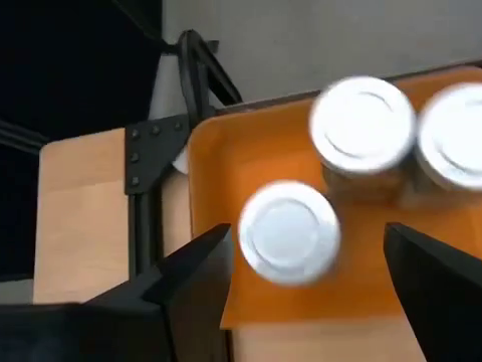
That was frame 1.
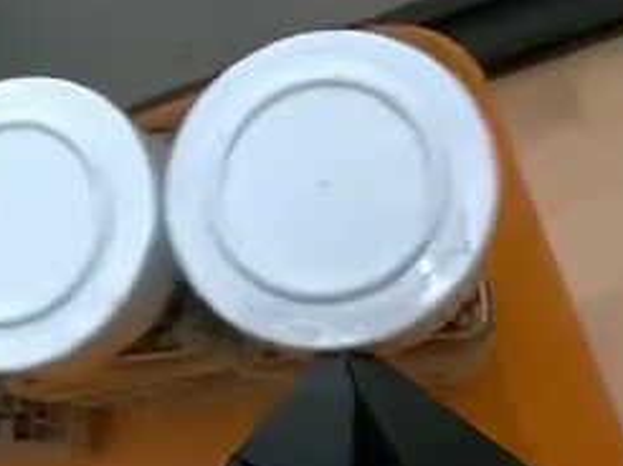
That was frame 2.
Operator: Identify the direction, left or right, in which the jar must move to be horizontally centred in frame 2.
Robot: right
